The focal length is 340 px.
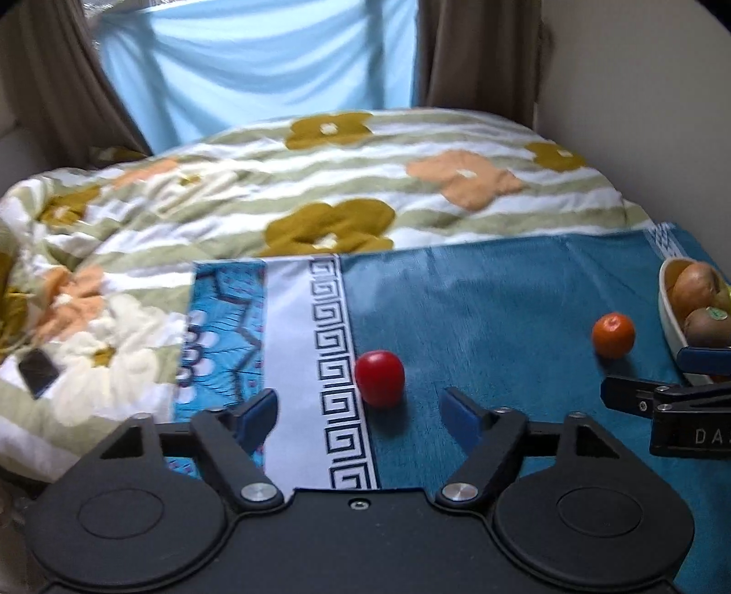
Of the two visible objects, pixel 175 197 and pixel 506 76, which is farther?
pixel 506 76

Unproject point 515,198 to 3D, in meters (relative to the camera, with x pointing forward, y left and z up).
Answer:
(0.709, -0.365, 0.279)

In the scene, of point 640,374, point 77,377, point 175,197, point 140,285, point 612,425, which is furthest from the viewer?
point 175,197

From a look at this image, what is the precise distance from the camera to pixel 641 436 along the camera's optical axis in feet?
0.56

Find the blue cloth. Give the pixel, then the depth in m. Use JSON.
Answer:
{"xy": [503, 311], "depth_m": 0.251}

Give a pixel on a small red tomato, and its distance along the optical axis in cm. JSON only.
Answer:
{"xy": [379, 377], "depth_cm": 19.6}

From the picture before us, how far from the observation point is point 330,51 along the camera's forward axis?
3.553 feet

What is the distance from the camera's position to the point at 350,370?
0.22 meters

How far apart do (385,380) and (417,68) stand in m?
1.44

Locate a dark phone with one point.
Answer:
(39, 373)

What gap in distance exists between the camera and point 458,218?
0.66m

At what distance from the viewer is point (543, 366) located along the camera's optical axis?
0.717 feet

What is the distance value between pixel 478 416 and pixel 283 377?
0.15 meters

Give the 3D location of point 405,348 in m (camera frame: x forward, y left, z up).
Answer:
(0.234, -0.031, -0.022)

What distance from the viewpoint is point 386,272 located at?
28.3 cm

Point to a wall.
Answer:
(640, 114)

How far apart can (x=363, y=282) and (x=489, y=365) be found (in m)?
0.12

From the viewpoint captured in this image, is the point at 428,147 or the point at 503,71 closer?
the point at 428,147

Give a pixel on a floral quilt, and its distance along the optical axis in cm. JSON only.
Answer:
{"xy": [343, 183], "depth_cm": 73.1}

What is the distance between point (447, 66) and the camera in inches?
41.39

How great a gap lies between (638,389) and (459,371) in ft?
0.39

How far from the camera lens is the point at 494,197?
0.71 meters
